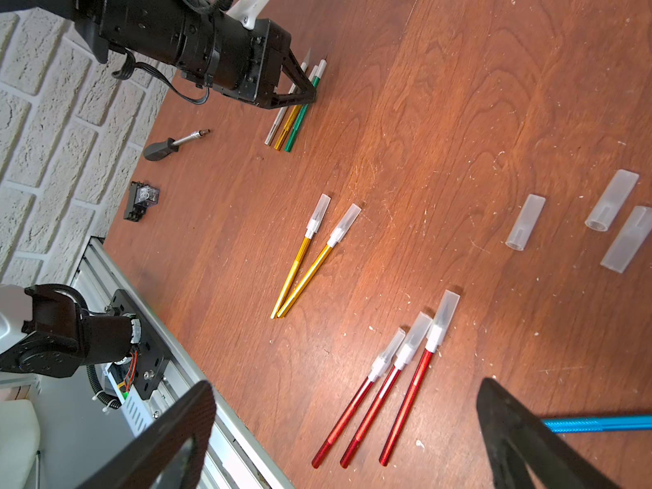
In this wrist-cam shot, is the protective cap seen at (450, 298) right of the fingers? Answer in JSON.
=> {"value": true}
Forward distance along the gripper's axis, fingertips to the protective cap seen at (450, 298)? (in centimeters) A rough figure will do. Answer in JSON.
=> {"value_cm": 11}
